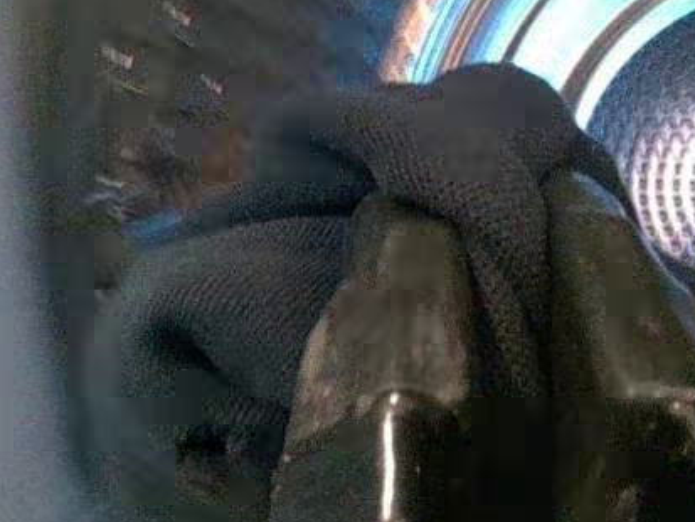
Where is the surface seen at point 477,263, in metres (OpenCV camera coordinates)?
(0.013, 0.000, 0.069)

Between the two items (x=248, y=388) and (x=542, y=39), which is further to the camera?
(x=542, y=39)

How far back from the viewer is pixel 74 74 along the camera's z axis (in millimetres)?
249

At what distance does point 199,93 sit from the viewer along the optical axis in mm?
379

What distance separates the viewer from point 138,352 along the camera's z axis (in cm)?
9.2

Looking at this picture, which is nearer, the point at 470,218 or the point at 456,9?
the point at 470,218

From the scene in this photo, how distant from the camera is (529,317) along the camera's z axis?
0.224ft

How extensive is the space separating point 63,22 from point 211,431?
19.3 cm

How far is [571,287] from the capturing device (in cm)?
6.4

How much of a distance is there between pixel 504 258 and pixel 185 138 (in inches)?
13.12

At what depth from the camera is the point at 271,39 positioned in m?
0.420

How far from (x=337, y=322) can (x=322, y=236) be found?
2.4 cm

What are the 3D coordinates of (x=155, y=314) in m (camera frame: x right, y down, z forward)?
(-0.024, 0.006, 0.087)

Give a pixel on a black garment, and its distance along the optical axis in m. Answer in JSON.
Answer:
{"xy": [408, 140], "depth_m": 0.076}

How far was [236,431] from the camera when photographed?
91 millimetres

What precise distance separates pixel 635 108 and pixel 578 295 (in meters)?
0.554

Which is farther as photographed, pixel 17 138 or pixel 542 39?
pixel 542 39

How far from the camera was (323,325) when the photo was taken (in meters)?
0.064
